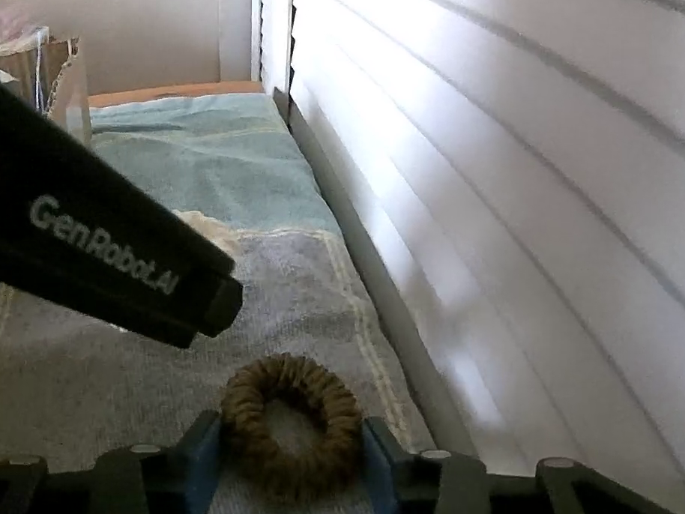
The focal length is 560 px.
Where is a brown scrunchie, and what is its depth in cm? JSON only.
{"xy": [318, 472], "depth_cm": 14.8}
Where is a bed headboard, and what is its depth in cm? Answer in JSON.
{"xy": [596, 79], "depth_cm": 10.2}
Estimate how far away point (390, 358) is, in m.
0.204
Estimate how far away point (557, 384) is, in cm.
13.2
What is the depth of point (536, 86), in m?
0.125
